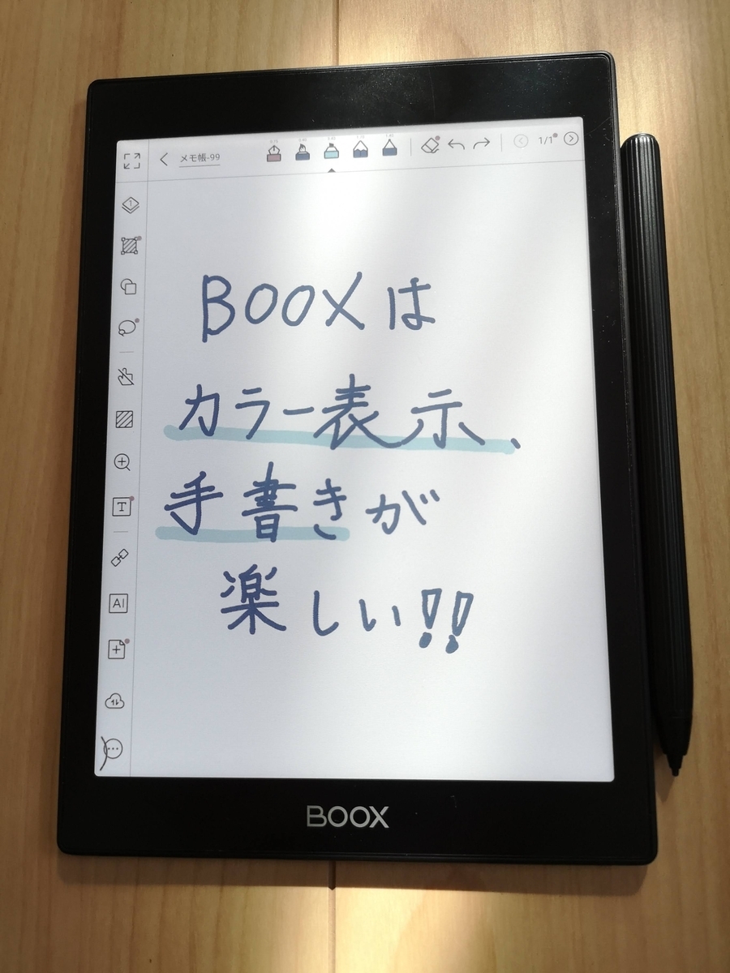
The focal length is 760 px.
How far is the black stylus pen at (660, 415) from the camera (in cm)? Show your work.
Edges: (636, 134), (677, 776)
Physical size across the line of sight ≈ 15.2 cm
Size in pixels = √((677 - 636)² + (776 - 134)²) = 643 px
Depth = focal length · physical size / size in pixels = 760 · 15.2 / 643 = 18.0 cm
